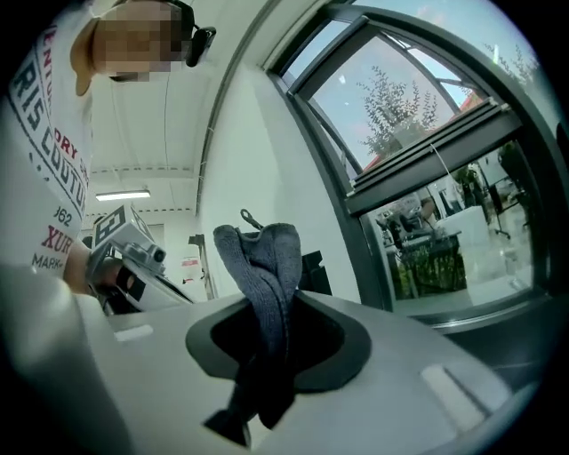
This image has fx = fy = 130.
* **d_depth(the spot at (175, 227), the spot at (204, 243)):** 0.69 m.
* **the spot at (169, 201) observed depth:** 3.04 m.
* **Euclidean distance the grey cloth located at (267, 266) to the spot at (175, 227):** 4.59 m.
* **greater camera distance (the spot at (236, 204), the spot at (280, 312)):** The spot at (236, 204).
